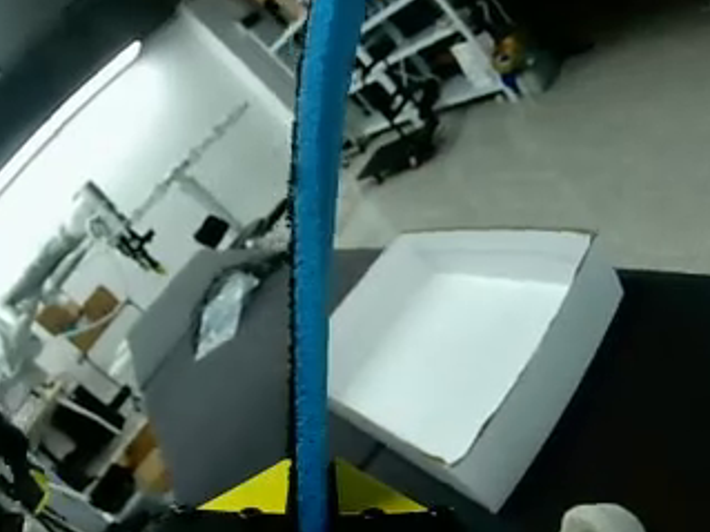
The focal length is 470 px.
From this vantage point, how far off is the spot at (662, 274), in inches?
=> 18.2
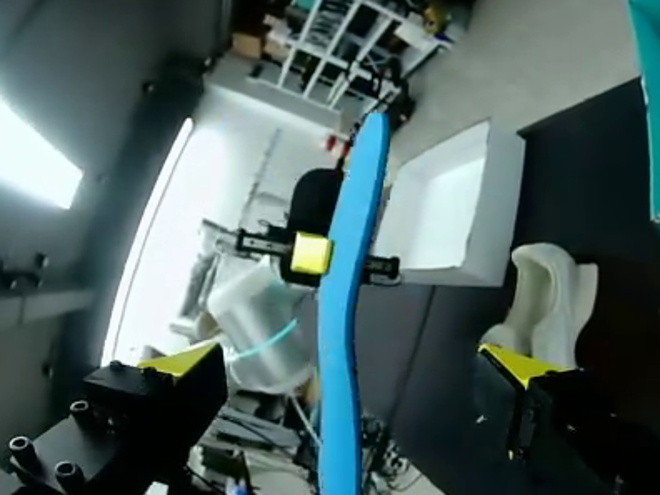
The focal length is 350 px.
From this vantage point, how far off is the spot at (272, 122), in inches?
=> 201.0
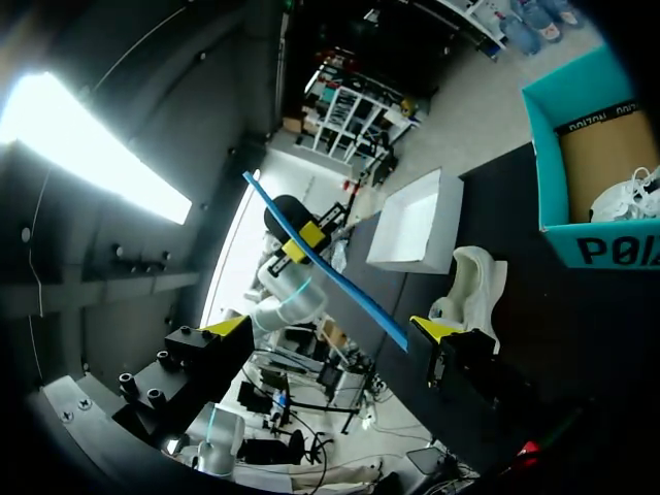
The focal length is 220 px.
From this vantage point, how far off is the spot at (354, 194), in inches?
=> 211.9
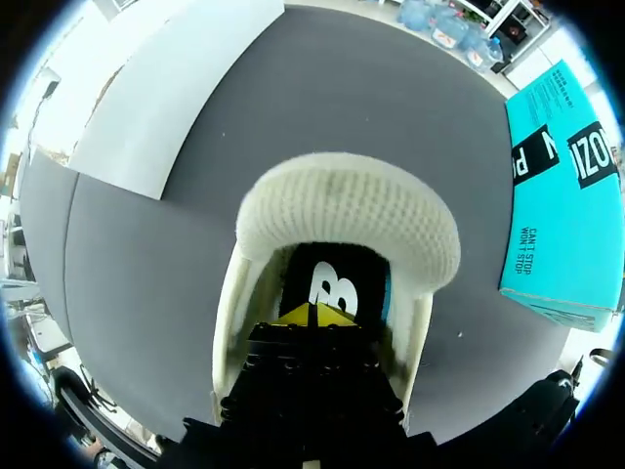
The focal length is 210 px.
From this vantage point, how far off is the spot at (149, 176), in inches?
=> 4.7
